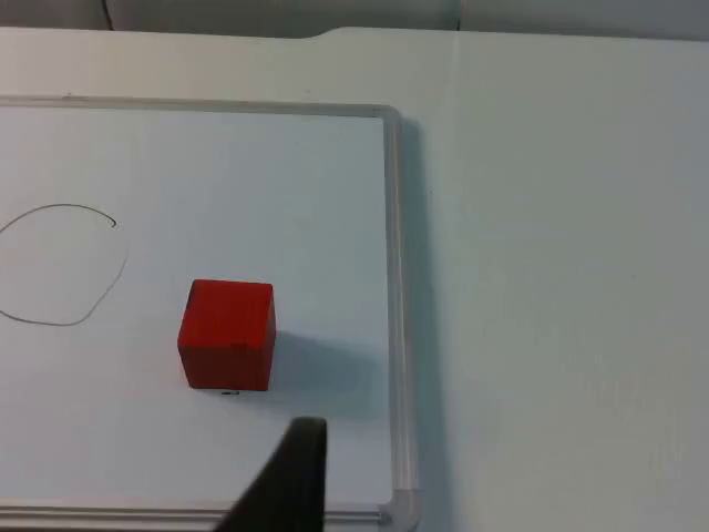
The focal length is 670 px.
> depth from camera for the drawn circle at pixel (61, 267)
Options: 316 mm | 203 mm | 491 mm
491 mm
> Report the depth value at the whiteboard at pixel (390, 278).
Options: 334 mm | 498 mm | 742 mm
498 mm
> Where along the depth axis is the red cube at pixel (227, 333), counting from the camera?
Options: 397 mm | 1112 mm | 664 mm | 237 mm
397 mm
